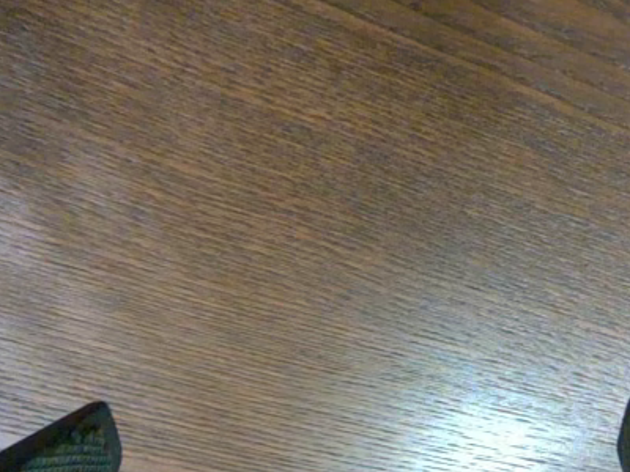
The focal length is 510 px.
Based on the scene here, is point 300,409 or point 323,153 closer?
point 323,153

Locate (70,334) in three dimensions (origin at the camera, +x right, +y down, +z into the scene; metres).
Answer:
(-0.069, 0.028, 0.152)

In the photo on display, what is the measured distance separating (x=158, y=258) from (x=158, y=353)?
0.029 metres

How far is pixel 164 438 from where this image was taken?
16.2 cm

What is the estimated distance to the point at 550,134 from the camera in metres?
0.124

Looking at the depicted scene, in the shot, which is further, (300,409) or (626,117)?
(300,409)

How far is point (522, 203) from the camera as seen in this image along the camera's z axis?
13.0cm

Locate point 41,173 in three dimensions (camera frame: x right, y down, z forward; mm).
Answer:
(-68, -16, 137)

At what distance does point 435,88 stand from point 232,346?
0.090m

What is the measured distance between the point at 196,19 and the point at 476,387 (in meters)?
0.125

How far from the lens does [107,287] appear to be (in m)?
0.147

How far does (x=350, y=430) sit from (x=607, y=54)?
4.98 inches

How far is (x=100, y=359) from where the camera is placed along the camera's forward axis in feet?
0.507

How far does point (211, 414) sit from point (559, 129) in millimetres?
128

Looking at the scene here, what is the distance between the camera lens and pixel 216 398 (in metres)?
0.156

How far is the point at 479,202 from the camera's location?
0.430 ft

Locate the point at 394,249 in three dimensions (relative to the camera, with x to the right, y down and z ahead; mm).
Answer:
(22, 4, 137)

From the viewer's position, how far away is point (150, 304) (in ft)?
0.484

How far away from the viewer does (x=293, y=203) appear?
13.5 centimetres

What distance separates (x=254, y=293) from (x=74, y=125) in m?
0.061

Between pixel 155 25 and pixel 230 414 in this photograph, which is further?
pixel 230 414
